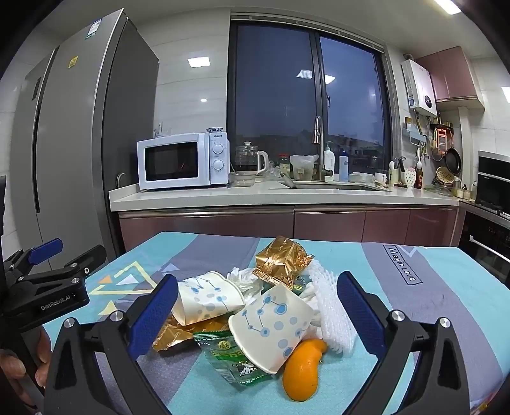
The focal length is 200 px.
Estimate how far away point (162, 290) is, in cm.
8.9
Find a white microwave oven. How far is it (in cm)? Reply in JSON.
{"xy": [183, 161], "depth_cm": 82.7}
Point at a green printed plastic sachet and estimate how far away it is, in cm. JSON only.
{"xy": [232, 358], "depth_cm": 15.5}
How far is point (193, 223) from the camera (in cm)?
70.2
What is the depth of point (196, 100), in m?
1.05
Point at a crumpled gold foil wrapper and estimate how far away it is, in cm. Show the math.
Position in the image: (280, 260)
Endpoints: (258, 253), (303, 270)
Size in the image = √((303 - 258)² + (270 - 253)²) = 48 px
Actual size ≈ 7.4 cm
Distance = focal length · actual size / size in the image = 200 · 7.4 / 48 = 30.8 cm
